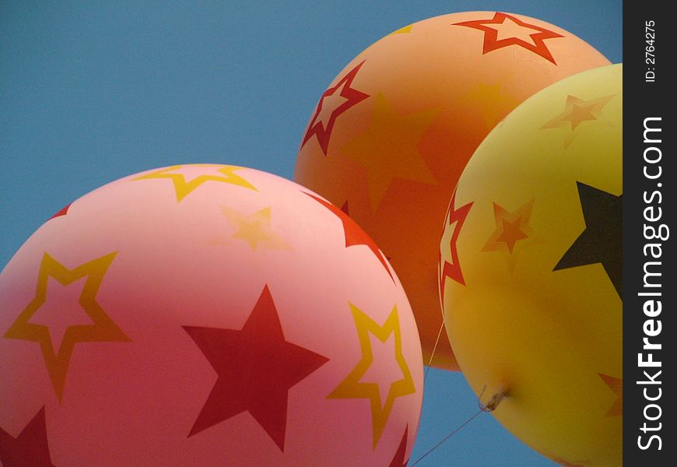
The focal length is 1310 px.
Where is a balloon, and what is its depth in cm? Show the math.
Location: (425, 133)
Opposite edges: (369, 233), (496, 15)
Span in the image = sqrt((496 - 369)^2 + (233 - 15)^2) = 252 px
Actual span: about 24.0 cm
Depth = focal length * actual span / span in the image = 1310 * 24.0 / 252 = 124.8 cm
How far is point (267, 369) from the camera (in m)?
0.934
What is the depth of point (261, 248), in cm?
97.0
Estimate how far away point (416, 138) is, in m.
1.224
